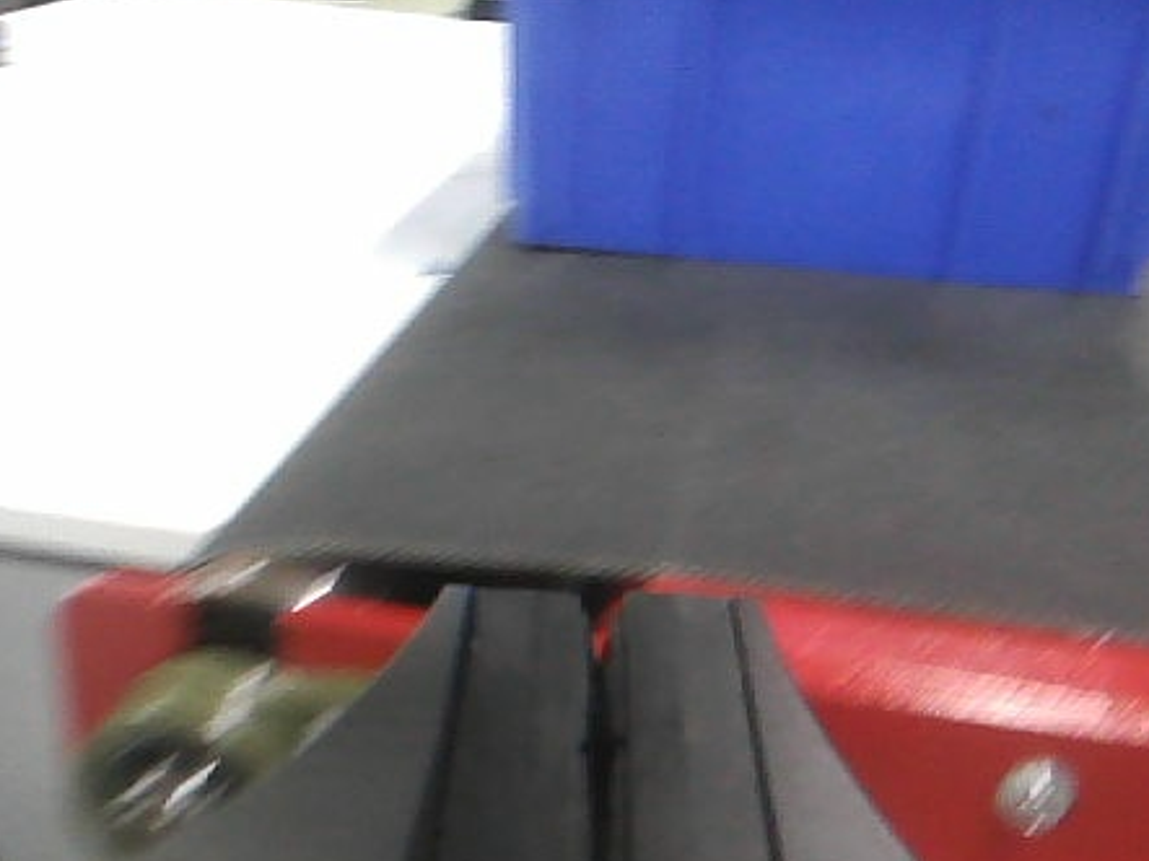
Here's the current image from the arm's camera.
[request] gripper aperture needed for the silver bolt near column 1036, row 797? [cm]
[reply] Approximately 2.1 centimeters.
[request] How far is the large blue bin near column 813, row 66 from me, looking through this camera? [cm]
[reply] Approximately 57.1 centimeters.
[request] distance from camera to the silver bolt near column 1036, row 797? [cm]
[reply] That's 33.4 centimeters.
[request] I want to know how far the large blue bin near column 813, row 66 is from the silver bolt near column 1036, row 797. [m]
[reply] 0.346 meters
